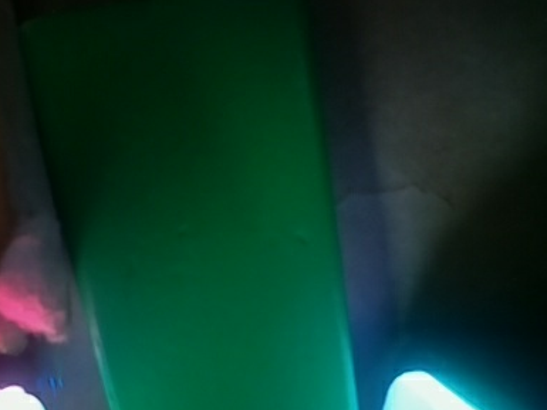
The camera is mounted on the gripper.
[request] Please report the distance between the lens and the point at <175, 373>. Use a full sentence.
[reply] Seen from the camera, the point at <175, 373> lies at a depth of 7.8 cm.
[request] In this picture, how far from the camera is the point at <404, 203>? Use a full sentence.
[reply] The point at <404, 203> is at a depth of 8.9 cm.
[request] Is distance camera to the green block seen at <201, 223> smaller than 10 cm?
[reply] yes
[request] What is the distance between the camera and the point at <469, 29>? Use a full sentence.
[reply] The point at <469, 29> appears at a camera distance of 8.6 cm.
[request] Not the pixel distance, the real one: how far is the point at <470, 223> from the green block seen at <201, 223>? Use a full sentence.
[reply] The actual distance between the point at <470, 223> and the green block seen at <201, 223> is close to 5.1 cm.
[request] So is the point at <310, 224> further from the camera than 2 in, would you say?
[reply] yes
